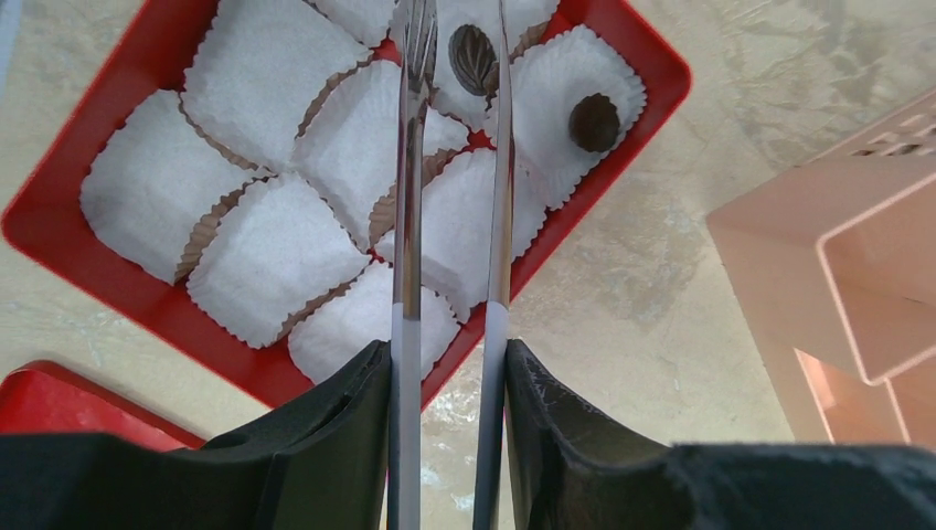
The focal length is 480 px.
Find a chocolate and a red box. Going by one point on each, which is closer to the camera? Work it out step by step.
Chocolate: pixel (593, 118), depth ≈ 25.1 cm
Red box: pixel (46, 231), depth ≈ 21.4 cm
Depths: 21.4 < 25.1
Closer: red box
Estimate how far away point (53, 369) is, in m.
0.27
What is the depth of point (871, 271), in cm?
27.0
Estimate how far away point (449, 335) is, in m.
0.27
